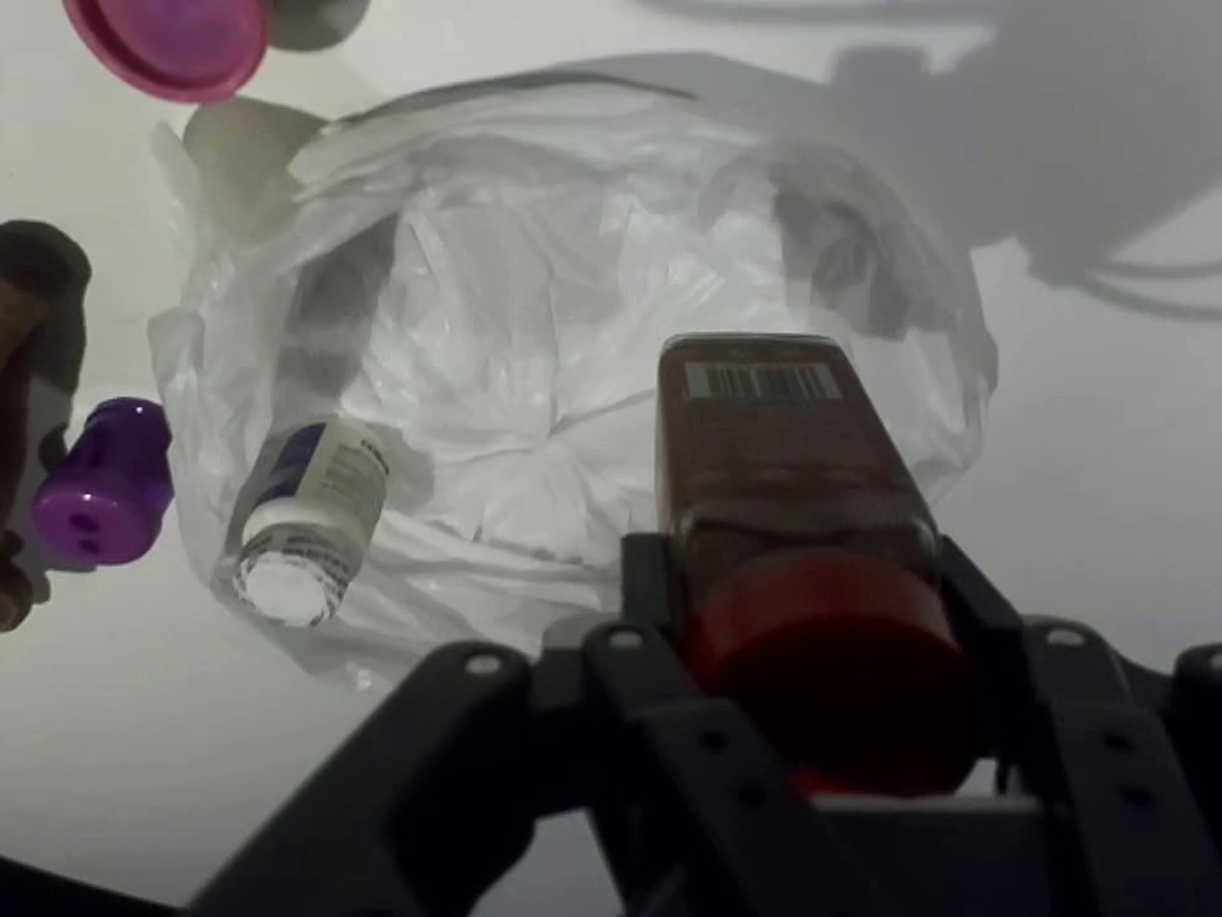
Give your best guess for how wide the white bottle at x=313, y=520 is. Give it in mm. Probably around 44 millimetres.
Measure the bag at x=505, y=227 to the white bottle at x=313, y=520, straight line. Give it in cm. ~12.7 centimetres
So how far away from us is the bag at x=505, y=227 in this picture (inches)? Its depth is about 12.9 inches.
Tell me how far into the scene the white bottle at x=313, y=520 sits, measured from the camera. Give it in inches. I'd say 13.5 inches.
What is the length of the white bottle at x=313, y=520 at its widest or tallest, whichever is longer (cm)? I'd say 8.4 centimetres.
